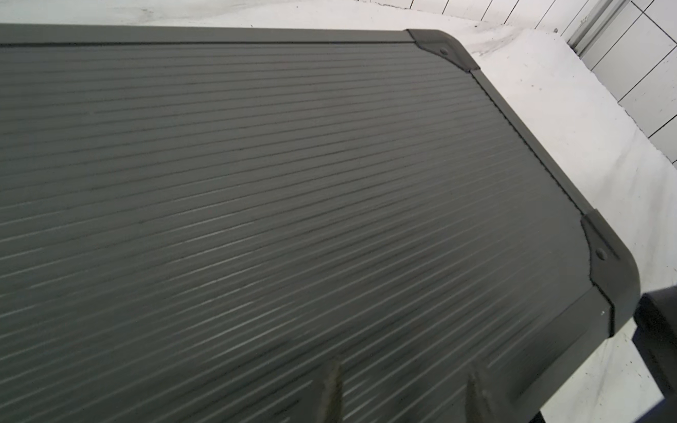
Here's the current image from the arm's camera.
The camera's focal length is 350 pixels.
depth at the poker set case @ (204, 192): 126 millimetres.
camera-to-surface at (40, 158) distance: 123 millimetres.
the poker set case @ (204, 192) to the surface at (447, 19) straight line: 460 millimetres.
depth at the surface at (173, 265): 112 millimetres.
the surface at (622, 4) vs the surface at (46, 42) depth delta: 366 millimetres.
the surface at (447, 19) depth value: 455 millimetres.
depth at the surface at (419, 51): 203 millimetres.
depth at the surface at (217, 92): 147 millimetres.
